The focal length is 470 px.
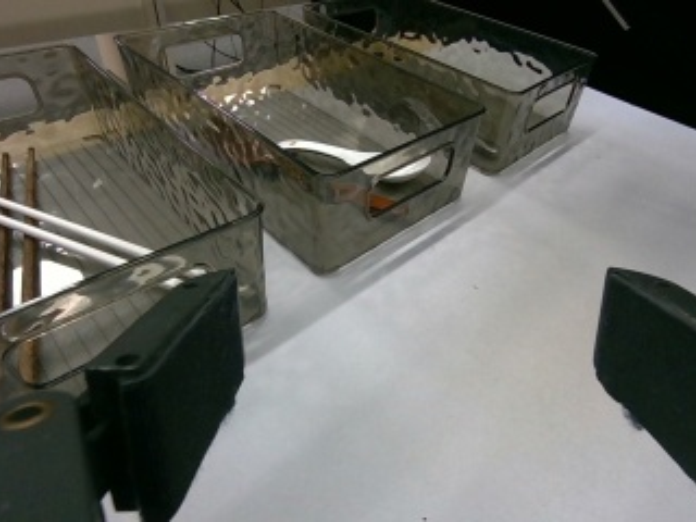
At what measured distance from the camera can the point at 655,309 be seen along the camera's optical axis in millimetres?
75

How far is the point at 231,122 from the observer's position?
11.81 inches

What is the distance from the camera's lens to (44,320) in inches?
7.36

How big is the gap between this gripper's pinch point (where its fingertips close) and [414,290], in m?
0.191

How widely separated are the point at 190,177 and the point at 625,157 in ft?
1.328

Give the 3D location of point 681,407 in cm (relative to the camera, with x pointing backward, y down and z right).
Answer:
(-7.1, 2.4, 5.3)

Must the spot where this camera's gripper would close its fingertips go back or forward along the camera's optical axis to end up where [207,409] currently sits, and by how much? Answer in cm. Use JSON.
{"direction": "back", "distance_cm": 3.0}

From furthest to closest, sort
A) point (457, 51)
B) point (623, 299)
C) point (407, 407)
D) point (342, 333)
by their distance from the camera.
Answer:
point (457, 51) > point (342, 333) > point (407, 407) > point (623, 299)

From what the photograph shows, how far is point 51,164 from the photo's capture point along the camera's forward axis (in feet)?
1.245

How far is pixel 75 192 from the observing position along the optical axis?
355 mm

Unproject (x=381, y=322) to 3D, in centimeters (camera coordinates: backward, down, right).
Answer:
(-28.1, 3.7, 2.1)

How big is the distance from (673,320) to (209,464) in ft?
0.662

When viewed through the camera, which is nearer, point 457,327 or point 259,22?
point 457,327

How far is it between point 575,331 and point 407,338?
10.6cm

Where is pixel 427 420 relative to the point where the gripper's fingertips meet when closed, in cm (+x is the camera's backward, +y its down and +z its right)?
(-12.3, 7.3, 2.2)

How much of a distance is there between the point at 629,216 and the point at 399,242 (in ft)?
0.665

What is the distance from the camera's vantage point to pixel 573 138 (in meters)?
0.466

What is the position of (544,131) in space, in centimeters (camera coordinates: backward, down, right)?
(-43.0, -12.2, 18.5)

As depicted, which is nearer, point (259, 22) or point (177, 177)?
point (177, 177)

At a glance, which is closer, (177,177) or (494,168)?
(177,177)

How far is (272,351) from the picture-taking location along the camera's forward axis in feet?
0.862

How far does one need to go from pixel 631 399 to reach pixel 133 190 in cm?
35.5

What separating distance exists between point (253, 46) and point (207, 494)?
0.407 metres

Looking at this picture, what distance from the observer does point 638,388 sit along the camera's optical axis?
0.265 ft

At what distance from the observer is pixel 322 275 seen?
0.307m

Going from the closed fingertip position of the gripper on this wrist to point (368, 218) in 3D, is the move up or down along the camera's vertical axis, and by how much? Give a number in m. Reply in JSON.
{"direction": "up", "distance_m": 0.034}

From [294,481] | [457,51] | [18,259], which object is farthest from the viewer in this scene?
[457,51]
